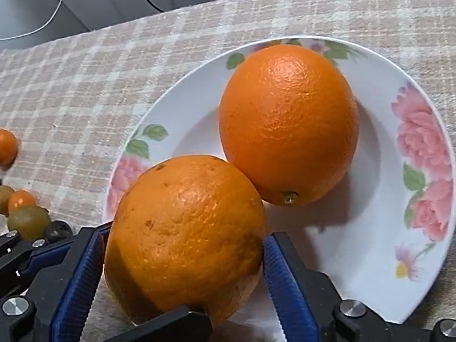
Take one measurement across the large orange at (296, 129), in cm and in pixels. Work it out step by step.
Physical size ≈ 6.4 cm
Opposite edges: (238, 66), (341, 178)
Size in pixels = sqrt((341 - 238)^2 + (178 - 66)^2) = 152 px
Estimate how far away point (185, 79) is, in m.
0.220
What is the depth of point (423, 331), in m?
0.067
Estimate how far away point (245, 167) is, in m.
0.143
